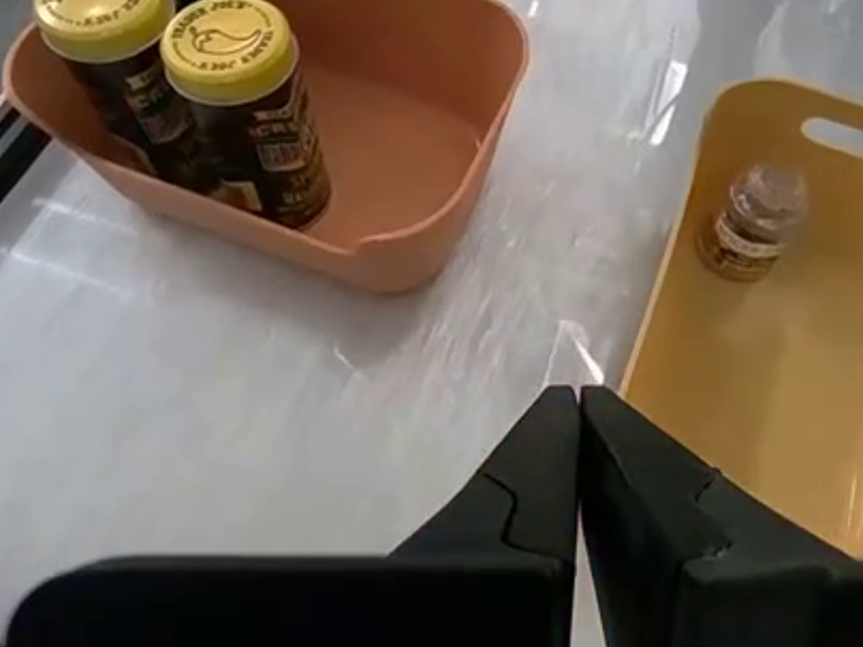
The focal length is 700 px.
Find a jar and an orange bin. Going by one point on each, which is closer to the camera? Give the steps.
Jar: at (231, 56), depth ≈ 25.8 cm
Orange bin: at (413, 45), depth ≈ 36.1 cm
Depths: 25.8 < 36.1
Answer: jar
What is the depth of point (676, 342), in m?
0.342
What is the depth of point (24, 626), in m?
0.034
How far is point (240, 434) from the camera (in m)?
0.307
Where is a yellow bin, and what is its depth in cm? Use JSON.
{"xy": [829, 376], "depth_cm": 34.2}
